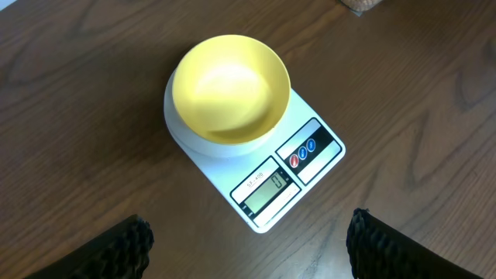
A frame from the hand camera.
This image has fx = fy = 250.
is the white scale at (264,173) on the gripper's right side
Yep.
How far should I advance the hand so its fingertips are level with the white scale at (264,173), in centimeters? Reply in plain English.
Along the tool axis, the white scale at (264,173) sits beyond the tool tip by 17.9 centimeters.
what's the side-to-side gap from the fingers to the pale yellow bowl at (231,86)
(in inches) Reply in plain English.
Seen from the wrist camera, the pale yellow bowl at (231,86) is offset from the fingertips by 0.9 inches to the left.
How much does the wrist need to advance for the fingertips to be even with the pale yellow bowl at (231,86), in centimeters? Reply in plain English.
The forward distance from the fingertips along the approach axis to the pale yellow bowl at (231,86) is 22.4 centimeters.
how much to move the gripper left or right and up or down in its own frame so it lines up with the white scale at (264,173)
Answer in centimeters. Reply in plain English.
The sideways and vertical offset from the gripper's axis to the white scale at (264,173) is 1.8 centimeters to the right and 9.4 centimeters down.
